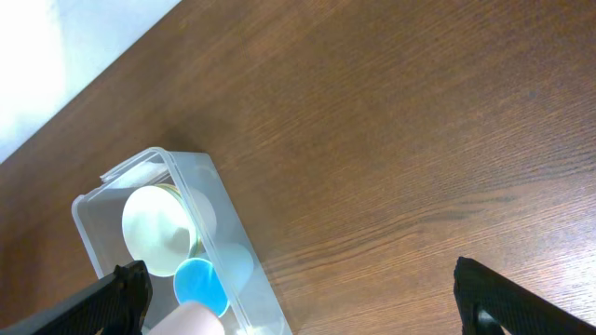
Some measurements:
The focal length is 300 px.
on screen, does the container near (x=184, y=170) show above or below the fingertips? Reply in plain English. In the image, the container near (x=184, y=170) is above the fingertips.
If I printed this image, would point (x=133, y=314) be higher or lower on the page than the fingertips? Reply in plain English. Point (x=133, y=314) is lower in the image.
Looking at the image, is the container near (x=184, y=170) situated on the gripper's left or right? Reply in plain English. Measured against the claw, the container near (x=184, y=170) lies left.
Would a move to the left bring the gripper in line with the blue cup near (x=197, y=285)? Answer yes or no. Yes.
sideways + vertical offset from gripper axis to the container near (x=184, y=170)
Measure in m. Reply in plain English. To center the container near (x=184, y=170) on the tool axis, the gripper moves 0.134 meters left and 0.084 meters down.
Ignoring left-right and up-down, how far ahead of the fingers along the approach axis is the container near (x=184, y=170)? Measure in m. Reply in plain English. The along-axis distance from the fingertips to the container near (x=184, y=170) works out to 0.254 meters.
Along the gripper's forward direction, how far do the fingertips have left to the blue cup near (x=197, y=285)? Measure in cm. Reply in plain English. Depth-wise, along the approach, the blue cup near (x=197, y=285) lies in front of the fingers by 19.1 centimeters.
